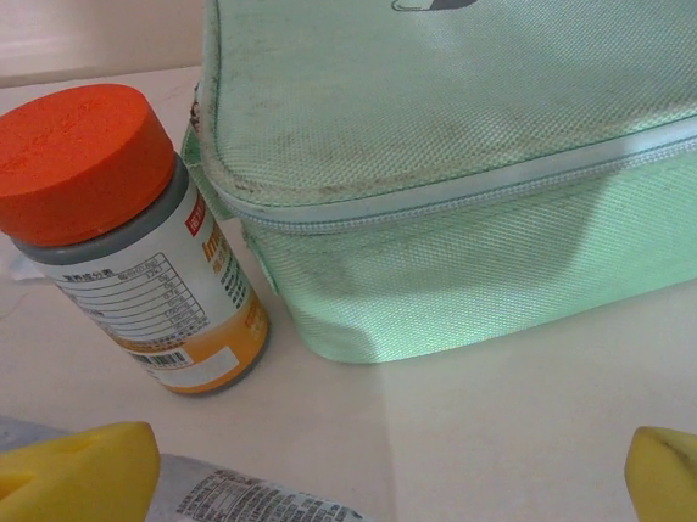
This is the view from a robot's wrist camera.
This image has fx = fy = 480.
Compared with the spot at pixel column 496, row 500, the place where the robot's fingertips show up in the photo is higher.
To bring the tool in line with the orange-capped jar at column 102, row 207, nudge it left.
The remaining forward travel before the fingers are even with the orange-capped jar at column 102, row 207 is 1.8 inches.
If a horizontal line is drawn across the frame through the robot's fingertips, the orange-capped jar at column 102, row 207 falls above it.
